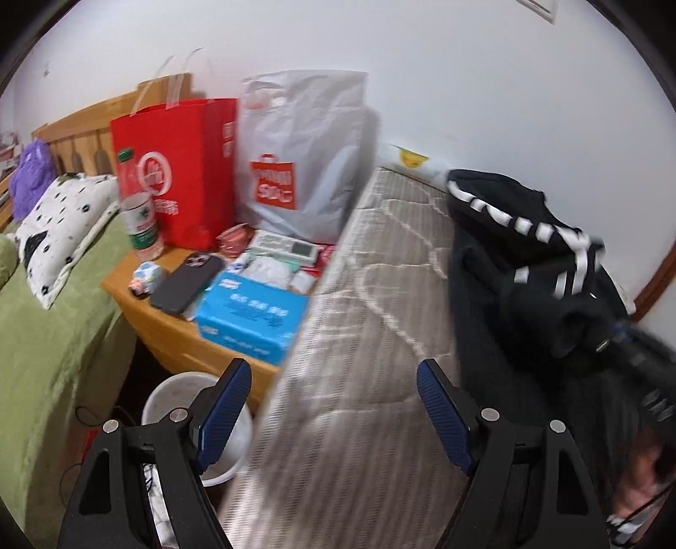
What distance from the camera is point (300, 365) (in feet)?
0.542

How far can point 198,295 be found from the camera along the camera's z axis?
1.147 feet

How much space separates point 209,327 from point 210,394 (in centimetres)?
24.7

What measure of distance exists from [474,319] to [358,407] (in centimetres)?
12.1

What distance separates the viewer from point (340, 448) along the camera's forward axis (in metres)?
0.133

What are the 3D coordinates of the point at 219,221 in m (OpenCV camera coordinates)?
(-0.203, -0.126, 0.418)

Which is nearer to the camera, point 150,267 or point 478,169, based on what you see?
point 150,267

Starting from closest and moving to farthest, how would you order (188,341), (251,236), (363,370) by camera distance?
1. (363,370)
2. (188,341)
3. (251,236)

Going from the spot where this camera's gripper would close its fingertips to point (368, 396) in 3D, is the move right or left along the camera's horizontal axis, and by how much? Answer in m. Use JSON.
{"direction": "right", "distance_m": 0.023}

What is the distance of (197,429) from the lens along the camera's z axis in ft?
0.209

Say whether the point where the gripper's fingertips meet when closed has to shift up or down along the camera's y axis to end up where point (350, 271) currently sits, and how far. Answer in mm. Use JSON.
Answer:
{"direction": "up", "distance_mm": 53}

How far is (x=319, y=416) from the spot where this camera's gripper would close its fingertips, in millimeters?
45

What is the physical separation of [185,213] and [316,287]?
31.5 cm

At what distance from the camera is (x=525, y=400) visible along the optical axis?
16.3cm

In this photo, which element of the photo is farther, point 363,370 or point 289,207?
point 289,207

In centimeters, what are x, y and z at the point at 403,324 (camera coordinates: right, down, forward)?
(5.6, 2.7, 20.5)

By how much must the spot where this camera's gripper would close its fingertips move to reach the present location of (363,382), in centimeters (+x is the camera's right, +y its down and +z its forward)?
(2.0, 2.6, 3.5)

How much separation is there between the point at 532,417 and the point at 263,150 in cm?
47.8

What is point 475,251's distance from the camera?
25.3 cm

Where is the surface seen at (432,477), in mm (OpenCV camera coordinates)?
(63, 119, 125)

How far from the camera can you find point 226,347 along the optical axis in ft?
1.064

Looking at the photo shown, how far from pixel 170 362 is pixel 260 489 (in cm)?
52.7

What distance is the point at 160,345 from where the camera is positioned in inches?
17.17

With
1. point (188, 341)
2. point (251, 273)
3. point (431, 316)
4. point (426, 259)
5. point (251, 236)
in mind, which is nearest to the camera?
point (431, 316)

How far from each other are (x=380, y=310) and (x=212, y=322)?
20.9 centimetres

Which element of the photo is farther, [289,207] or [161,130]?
[289,207]

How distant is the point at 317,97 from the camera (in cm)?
30.0
